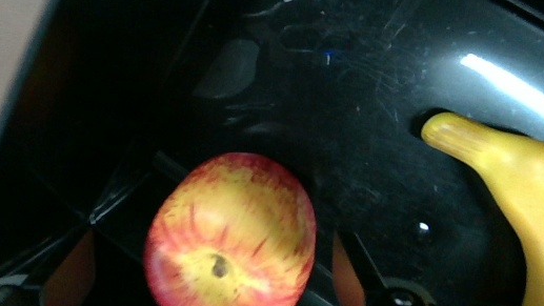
**Tapping the apple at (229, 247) on its right side as the camera sees it: will that move the apple away from the banana?**
Yes

**Suppose the banana and a cup placed at the exact middle of the image trade positions. Which way does the cup travel, left or right?**
Right

**A scanner reads this picture one horizontal line at a time, beginning with the top line. Which of the apple or the banana does it reach first?**
The banana

**Reading the photo row by row from the top, which of the apple or the banana would you reach first?**
The banana

